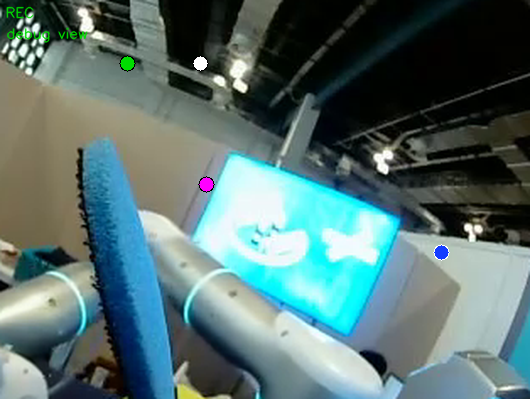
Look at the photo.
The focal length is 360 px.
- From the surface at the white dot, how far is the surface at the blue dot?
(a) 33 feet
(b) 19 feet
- (b) 19 feet
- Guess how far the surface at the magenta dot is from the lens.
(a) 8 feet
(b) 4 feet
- (a) 8 feet
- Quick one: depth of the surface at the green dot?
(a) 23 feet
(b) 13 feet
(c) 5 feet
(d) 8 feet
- (a) 23 feet
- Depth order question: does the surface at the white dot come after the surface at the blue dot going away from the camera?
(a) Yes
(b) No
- (a) Yes
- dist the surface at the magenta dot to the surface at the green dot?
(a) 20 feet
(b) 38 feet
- (a) 20 feet
